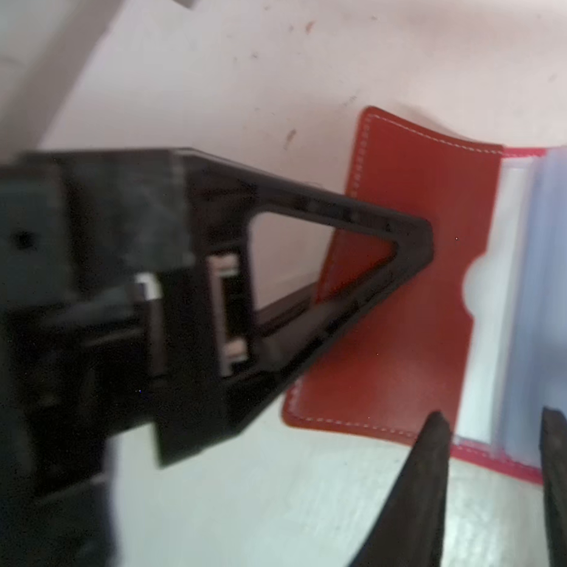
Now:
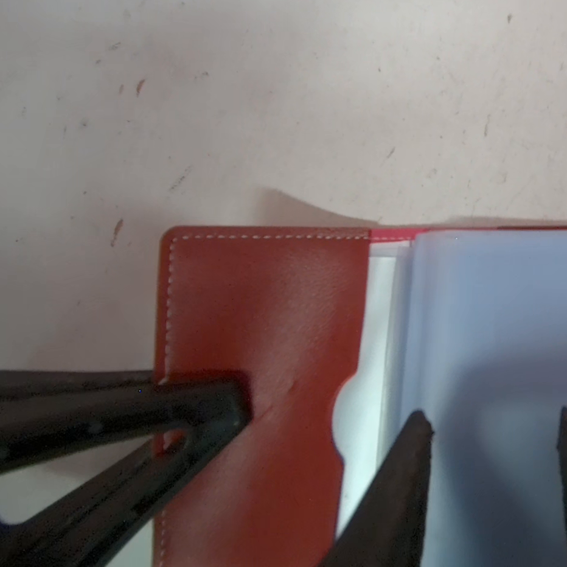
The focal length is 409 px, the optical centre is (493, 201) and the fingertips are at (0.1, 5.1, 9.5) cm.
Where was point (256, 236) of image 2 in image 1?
[421, 134]
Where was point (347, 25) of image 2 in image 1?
out of view
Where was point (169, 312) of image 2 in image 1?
[358, 176]
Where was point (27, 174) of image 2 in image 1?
[198, 94]
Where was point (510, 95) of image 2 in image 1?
out of view
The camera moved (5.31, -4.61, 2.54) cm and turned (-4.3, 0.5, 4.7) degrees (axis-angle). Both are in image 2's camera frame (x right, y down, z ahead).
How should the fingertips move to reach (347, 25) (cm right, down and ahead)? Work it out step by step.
In image 1: out of view, so can't triangulate
Estimated depth ≈ 15.8 cm
Right of the camera ≈ -5.6 cm
Down from the camera ≈ -6.3 cm
From the fingertips = (right, down, depth) - fingertips = (-5.6, -6.3, 15.8) - (0.1, 5.1, 9.5) = (-5.7, -11.4, 6.3) cm
Between the fingers? no
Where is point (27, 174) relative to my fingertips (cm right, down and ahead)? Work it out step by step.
In image 1: (198, 94)
Lens distortion: small
With the camera's turn undone = (198, 94) rotated by (4.3, -0.5, -4.7) degrees = (177, 85)
Disparity in x = 177 - 27 = 150 px
Pixels from centre = 177 - 493 = -316 px
Depth = (focal length × move right - pixels from centre × move ahead) / disparity = (409 × 5.31 - (-316) × 2.54) / 150 = (2171.79 - (-802.64)) / 150 = 2974.43 / 150 = 19.8 cm
Right of the camera = (x - centre x) × depth / focal length = (27 - 493) × 19.8 / 409 = -22.6 cm
Down from the camera = (y - centre y) × depth / focal length = (174 - 201) × 19.8 / 409 = -1.3 cm
From the fingertips = (right, down, depth) - fingertips = (-22.6, -1.3, 19.8) - (0.1, 5.1, 9.5) = (-22.7, -6.4, 10.3) cm
Between the fingers? no
